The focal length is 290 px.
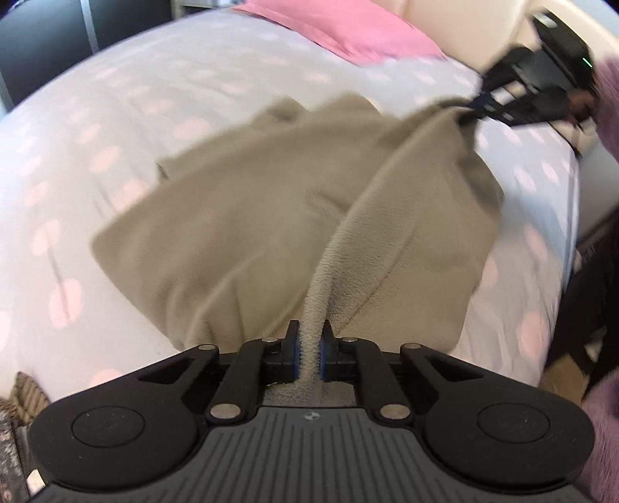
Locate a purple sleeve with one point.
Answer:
[607, 425]

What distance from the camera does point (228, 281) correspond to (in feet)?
0.650

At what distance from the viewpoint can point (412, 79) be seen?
474 millimetres

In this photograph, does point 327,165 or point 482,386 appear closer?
point 482,386

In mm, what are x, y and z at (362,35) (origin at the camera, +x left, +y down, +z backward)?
(-120, -547, -545)

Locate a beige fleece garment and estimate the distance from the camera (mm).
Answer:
[270, 216], 227 mm

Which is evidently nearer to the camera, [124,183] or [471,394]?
[471,394]

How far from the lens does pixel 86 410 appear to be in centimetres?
4.7

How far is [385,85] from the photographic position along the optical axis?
1.475 feet

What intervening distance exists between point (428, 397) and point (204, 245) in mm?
185

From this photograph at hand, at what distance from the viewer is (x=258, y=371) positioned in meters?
0.080

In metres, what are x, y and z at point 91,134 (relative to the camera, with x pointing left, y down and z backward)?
(0.389, -0.220, -0.363)

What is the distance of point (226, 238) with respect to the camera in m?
0.213

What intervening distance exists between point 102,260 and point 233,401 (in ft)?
0.705

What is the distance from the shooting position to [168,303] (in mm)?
191

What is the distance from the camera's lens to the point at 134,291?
194mm

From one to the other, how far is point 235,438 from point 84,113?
0.647m

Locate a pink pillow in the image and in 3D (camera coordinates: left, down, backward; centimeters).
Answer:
[348,30], at (-8.8, -57.1, -55.2)

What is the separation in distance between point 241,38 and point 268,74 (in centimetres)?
20.6

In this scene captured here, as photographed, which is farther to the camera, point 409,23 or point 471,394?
point 409,23
